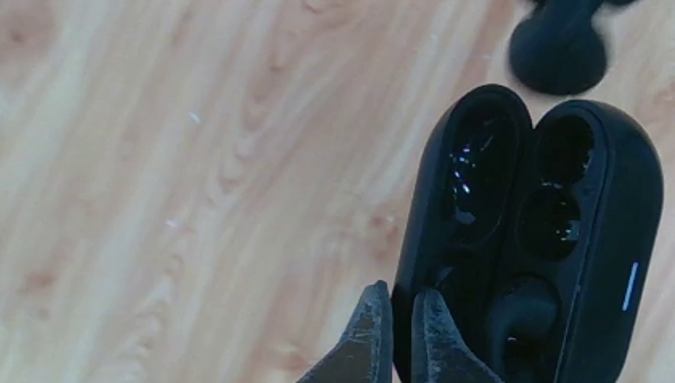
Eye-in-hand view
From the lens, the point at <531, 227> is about 0.132m away.
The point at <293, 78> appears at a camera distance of 0.416m.
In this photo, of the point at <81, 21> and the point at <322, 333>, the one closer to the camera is the point at <322, 333>.
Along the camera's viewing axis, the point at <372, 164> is 0.396m out.
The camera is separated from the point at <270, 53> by 0.421m.
